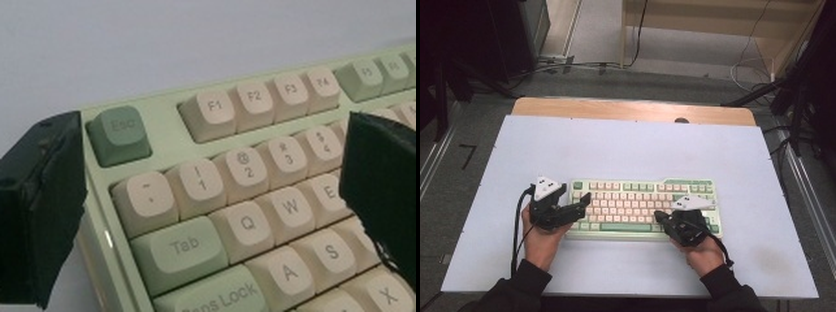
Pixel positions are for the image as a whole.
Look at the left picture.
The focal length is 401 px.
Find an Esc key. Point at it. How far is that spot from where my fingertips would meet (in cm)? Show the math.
Where the fingertips would meet: pixel (208, 140), depth: about 11.2 cm
Esc key: pixel (118, 133), depth: about 13.7 cm
Ahead = object depth - fingertip depth = 13.7 - 11.2 = 2.5 cm
Right of the fingertips: about -2.8 cm
Down from the fingertips: about -0.2 cm
Distance = sqrt(ahead^2 + right^2 + down^2) = sqrt(2.5^2 + (-2.8)^2 + (-0.2)^2) = 3.8 cm
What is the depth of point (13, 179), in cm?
7.0
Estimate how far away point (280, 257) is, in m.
0.128
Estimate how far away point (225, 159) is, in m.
0.142
